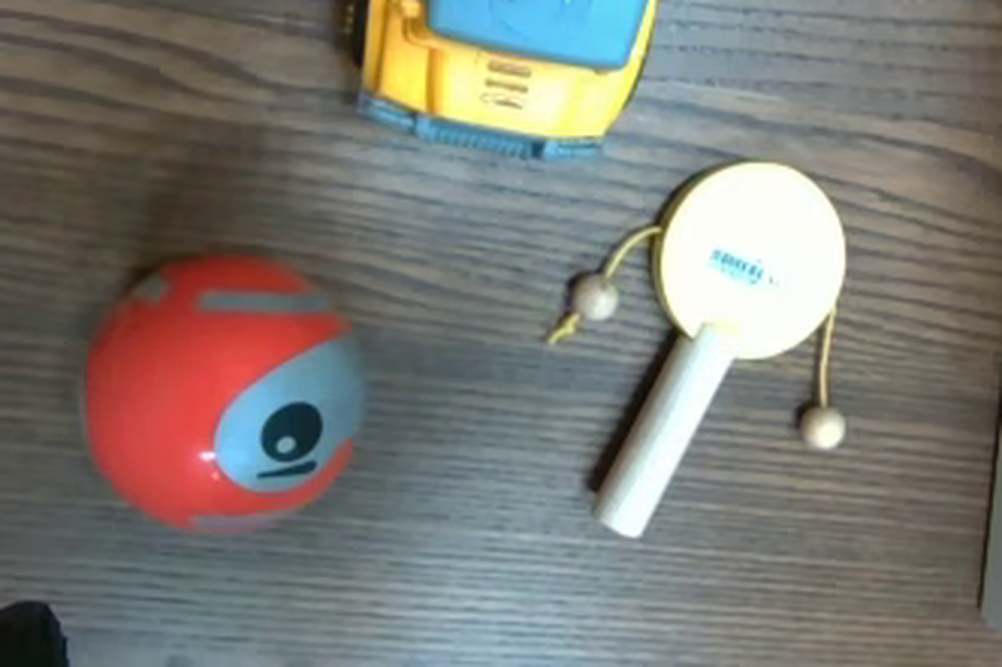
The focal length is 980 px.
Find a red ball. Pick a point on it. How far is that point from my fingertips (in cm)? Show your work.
Where the fingertips would meet: at (541, 655), depth ≈ 9.5 cm
Red ball: at (227, 378), depth ≈ 18.5 cm
Forward = object depth - fingertip depth = 18.5 - 9.5 = 9.0 cm
Right of the fingertips ≈ -6.0 cm
Down from the fingertips ≈ -2.0 cm
Distance = √(forward² + right² + down²) = √(9.0² + (-6.0)² + (-2.0)²) = 11.0 cm
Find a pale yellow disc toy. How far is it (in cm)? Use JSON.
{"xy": [749, 255], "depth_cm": 24.8}
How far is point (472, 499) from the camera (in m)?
0.260
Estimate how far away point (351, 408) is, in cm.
20.3
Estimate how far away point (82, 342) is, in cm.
23.2
